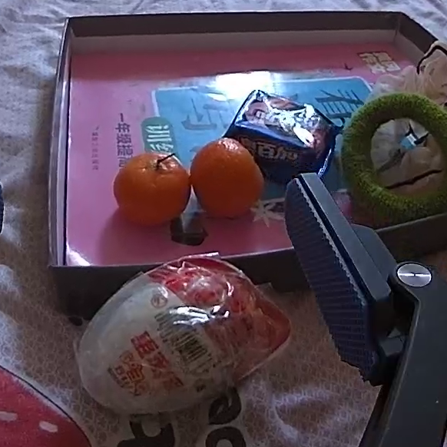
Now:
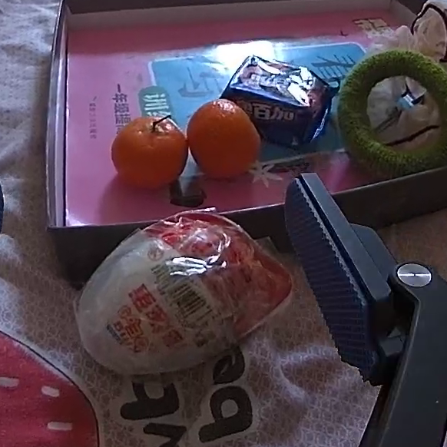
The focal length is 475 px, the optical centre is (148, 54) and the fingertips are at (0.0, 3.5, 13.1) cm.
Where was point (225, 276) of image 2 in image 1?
[227, 326]
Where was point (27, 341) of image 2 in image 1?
[26, 376]
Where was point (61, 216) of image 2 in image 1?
[62, 251]
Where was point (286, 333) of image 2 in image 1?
[282, 375]
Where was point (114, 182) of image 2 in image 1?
[116, 216]
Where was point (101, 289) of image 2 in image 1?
[103, 332]
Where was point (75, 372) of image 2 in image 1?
[73, 409]
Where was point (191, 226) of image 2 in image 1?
[194, 273]
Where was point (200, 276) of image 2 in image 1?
[203, 325]
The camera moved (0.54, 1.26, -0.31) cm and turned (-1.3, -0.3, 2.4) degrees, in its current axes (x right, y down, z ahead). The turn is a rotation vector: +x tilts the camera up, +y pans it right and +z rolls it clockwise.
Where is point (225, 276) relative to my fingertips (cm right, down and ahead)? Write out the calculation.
In image 1: (227, 326)
Lens distortion: too large to triangulate
Depth ~ 14.1 cm
Right of the camera ~ 2.5 cm
Down from the camera ~ 7.2 cm
From the fingertips = (right, down, depth) - fingertips = (2.5, 7.2, 14.1) - (0.0, 3.5, 13.1) = (2.5, 3.7, 1.0) cm
Would closing now pinch that exact spot? no
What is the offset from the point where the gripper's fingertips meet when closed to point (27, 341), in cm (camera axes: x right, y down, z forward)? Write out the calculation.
In image 1: (26, 376)
Lens distortion: too large to triangulate
Depth ~ 15.3 cm
Right of the camera ~ -4.6 cm
Down from the camera ~ 10.9 cm
From the fingertips = (right, down, depth) - fingertips = (-4.6, 10.9, 15.3) - (0.0, 3.5, 13.1) = (-4.6, 7.4, 2.2) cm
Would closing now pinch that exact spot? no
